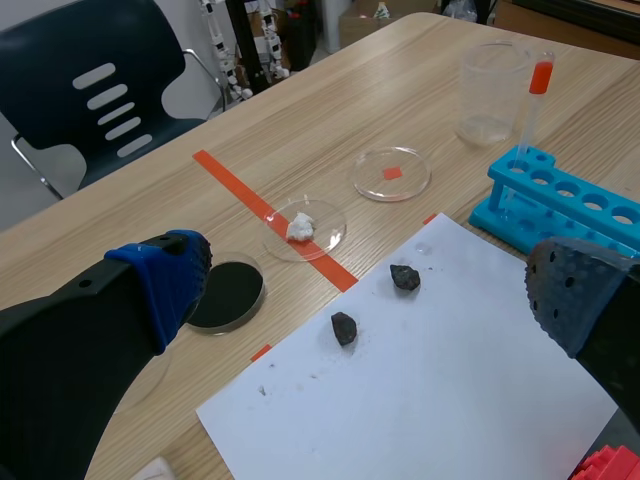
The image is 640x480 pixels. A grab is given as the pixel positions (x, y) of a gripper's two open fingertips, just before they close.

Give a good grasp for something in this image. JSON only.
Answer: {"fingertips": [[278, 225], [328, 237]]}

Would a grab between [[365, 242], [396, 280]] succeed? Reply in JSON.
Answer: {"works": false, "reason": "finger_hits_object"}

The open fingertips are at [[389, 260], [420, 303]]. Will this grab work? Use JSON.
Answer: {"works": true}

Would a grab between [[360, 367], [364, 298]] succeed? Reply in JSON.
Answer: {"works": false, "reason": "slips"}

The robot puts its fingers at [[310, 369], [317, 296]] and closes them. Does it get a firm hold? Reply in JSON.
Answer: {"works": false, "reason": "misses"}

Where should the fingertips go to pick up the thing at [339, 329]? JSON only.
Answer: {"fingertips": [[322, 333], [368, 326]]}

